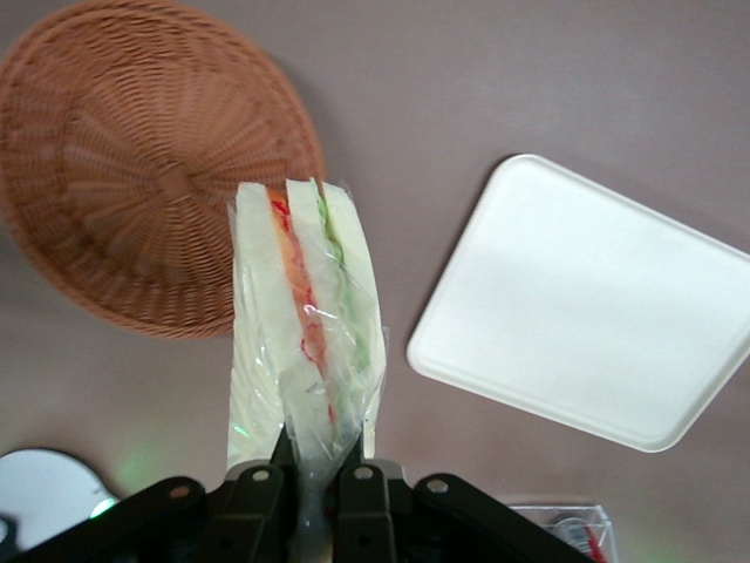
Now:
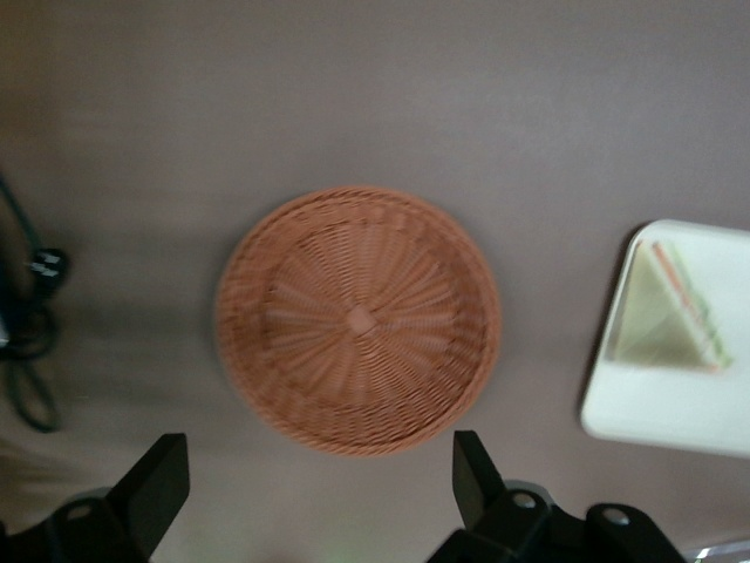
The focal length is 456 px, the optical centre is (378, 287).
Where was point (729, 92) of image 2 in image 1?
[637, 22]
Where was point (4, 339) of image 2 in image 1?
out of view
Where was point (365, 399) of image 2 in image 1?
[171, 276]
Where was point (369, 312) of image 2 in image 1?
[187, 175]
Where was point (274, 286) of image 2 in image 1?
[78, 116]
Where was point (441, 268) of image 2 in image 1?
[277, 143]
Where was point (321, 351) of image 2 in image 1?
[127, 209]
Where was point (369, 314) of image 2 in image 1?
[186, 178]
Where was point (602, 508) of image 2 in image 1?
on the gripper
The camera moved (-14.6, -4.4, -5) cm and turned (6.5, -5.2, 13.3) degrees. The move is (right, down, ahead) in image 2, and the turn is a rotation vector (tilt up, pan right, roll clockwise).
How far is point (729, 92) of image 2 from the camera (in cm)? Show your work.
Match in image 1: (637, 22)
Lens distortion: small
With the camera's turn undone = (637, 22) rotated by (-6.5, 5.2, -13.3) degrees = (612, 21)
Shift in x = 612 - 729 = -117 px
Pixels from centre = 612 - 378 = 234 px
Depth = (focal length · move right - pixels from centre · move ahead) / shift = (456 · (-14.6) - 234 · (-5)) / (-117) = (-6657.6 - (-1170)) / (-117) = -5487.6 / (-117) = 46.9 cm
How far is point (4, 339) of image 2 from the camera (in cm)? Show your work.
Match in image 1: out of view, so can't triangulate
Depth by eye ≈ 44.9 cm
